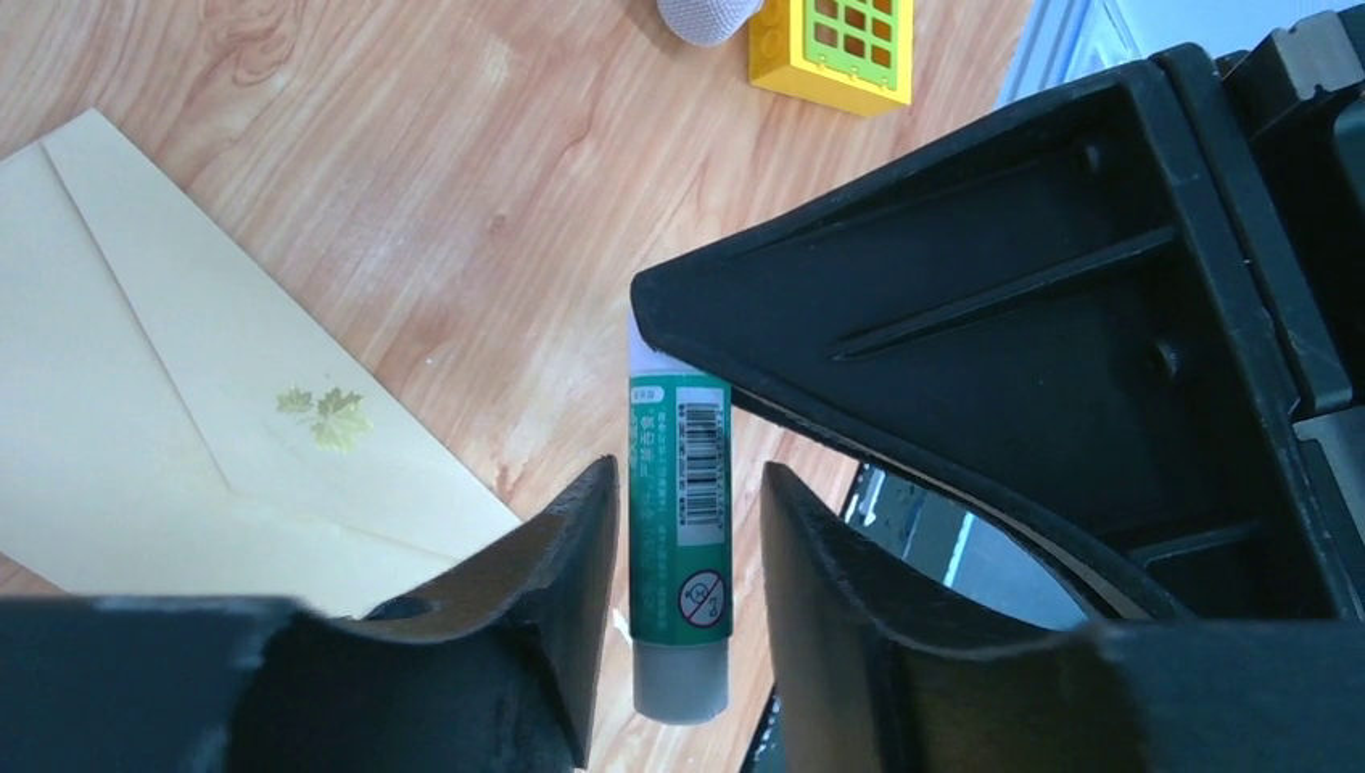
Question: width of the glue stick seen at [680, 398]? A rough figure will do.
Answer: 0.02 m

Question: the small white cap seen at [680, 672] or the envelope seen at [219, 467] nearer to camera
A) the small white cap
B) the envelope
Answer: A

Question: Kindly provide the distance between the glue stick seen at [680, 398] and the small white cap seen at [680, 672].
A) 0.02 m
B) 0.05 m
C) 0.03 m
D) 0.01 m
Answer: B

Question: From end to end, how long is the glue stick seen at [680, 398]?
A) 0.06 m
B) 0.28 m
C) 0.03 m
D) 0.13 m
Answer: A

